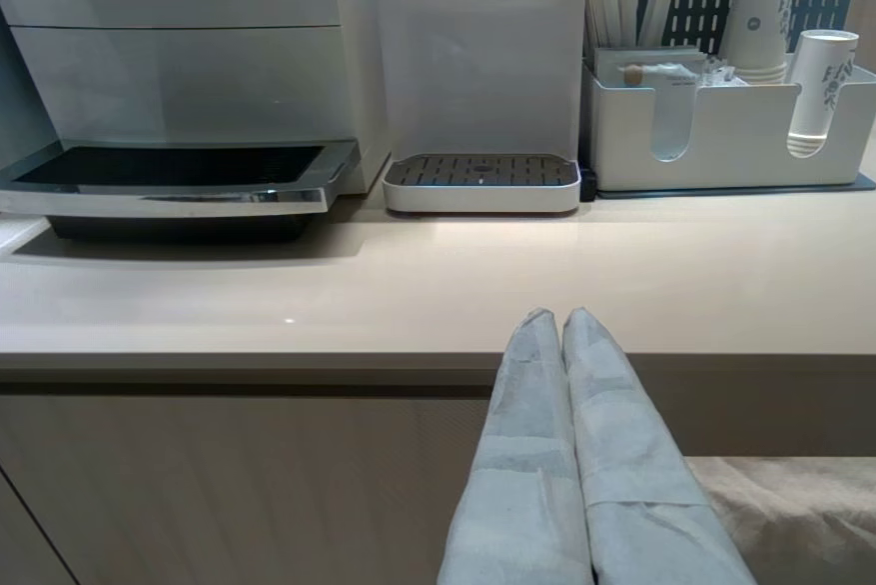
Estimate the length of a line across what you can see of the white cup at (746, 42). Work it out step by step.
True size ~ 6.2 cm
Opposite edges: (722, 42), (787, 42)
Apparent size = 787 - 722 = 65 px
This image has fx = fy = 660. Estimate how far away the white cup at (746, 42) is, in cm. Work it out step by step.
Depth = focal length * true size / apparent size = 660 * 6.2 / 65 = 63.0 cm
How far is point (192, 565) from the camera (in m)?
0.576
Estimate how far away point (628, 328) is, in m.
0.459
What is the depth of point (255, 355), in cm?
44.4
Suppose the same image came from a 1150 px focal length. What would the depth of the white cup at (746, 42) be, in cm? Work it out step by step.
Depth = focal length * true size / apparent size = 1150 * 6.2 / 65 = 109.7 cm
